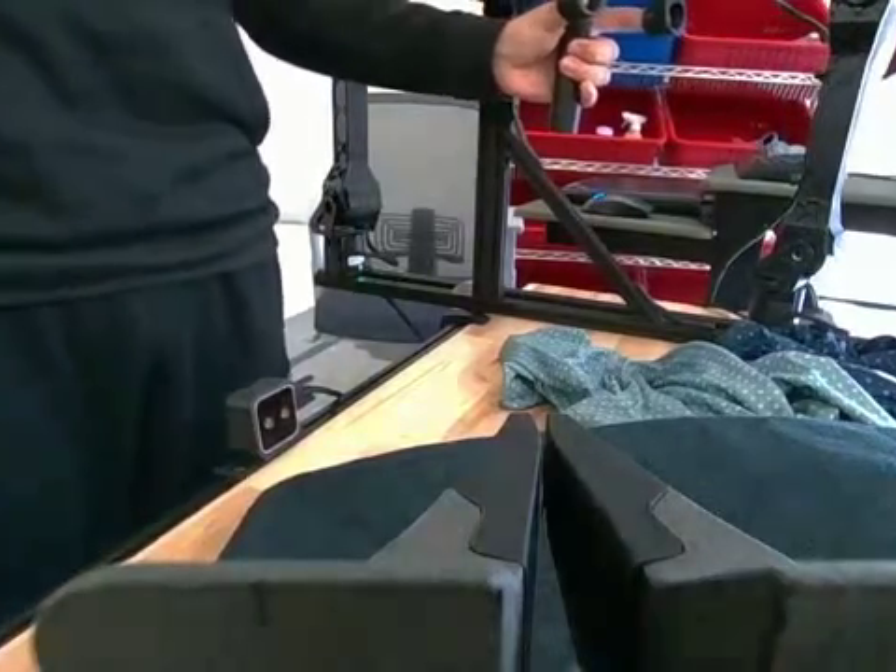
The left-right offset of the cloth seen at 605,389 with respect to the end effector is 84 mm to the right.
The z-distance from the camera to the cloth seen at 605,389 is 493 mm.
